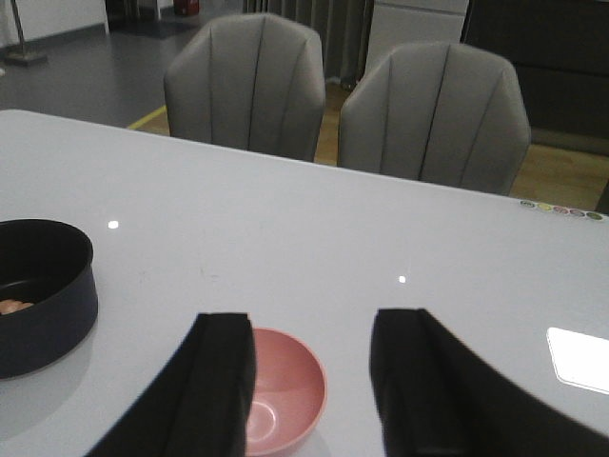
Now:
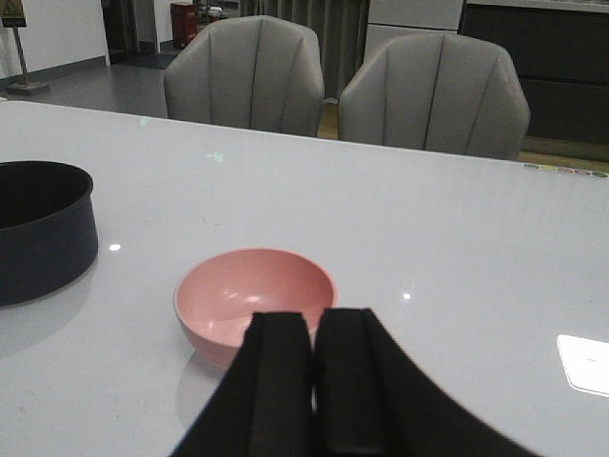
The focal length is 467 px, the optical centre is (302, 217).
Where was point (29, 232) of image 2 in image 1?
[31, 316]
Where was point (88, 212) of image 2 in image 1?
[89, 281]
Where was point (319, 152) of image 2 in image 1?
[317, 182]
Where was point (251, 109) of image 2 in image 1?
[251, 116]
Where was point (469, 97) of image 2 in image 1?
[471, 113]
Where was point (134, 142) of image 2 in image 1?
[134, 166]
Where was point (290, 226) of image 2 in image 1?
[286, 278]
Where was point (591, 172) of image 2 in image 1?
[586, 213]
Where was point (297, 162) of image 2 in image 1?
[295, 195]
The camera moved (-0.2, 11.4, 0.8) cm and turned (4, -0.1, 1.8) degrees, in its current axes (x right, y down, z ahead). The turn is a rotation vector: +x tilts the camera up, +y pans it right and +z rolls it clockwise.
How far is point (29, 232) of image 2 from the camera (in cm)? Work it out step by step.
Match in image 1: (31, 316)
Lens distortion: small
Corrected for the turn = (31, 316) rotated by (-4, 0.1, -1.8) degrees = (31, 359)
Parallax in y = 359 - 232 = 127 px
Pixels from centre = 359 - 217 = 142 px
Depth = (focal length × move down - pixels from centre × move ahead) / parallax = (467 × 11.4 - 142 × 0.8) / 127 = (5323.8 - 113.6) / 127 = 5210.2 / 127 = 41.0 cm
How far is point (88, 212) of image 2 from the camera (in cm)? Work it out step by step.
Match in image 1: (89, 281)
Lens distortion: small
Corrected for the turn = (89, 281) rotated by (-4, 0.1, -1.8) degrees = (90, 321)
Parallax in y = 321 - 212 = 109 px
Pixels from centre = 321 - 217 = 104 px
Depth = (focal length × move down - pixels from centre × move ahead) / parallax = (467 × 11.4 - 104 × 0.8) / 109 = (5323.8 - 83.2) / 109 = 5240.6 / 109 = 48.1 cm
